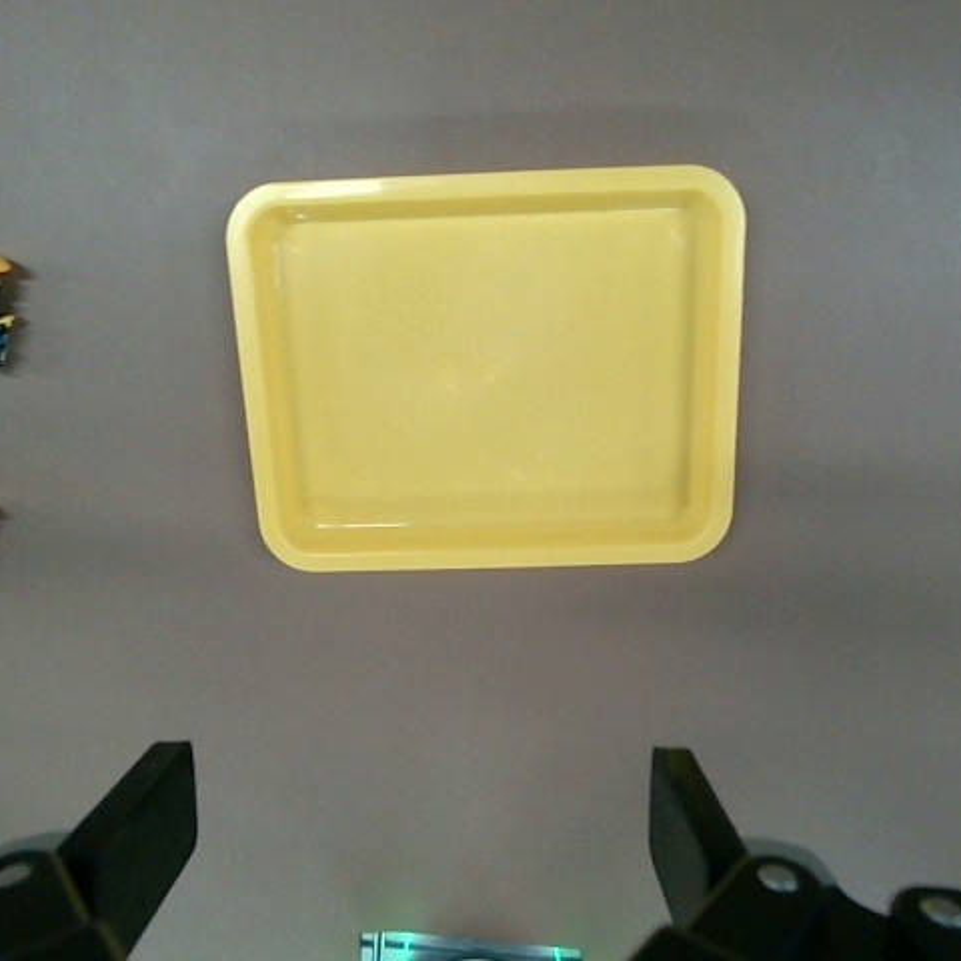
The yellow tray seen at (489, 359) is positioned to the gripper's right.
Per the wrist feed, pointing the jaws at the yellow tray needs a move up.
